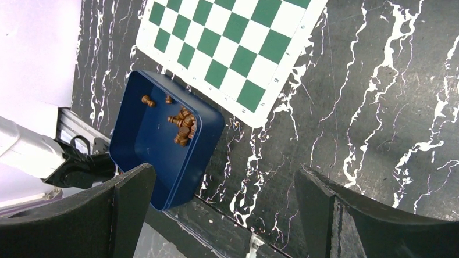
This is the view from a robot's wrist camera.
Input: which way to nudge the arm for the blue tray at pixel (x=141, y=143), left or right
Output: Left, I think.
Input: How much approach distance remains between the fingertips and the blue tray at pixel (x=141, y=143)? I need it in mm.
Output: 246 mm forward.
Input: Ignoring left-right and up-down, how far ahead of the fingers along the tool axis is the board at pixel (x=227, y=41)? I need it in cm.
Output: About 27.8 cm.
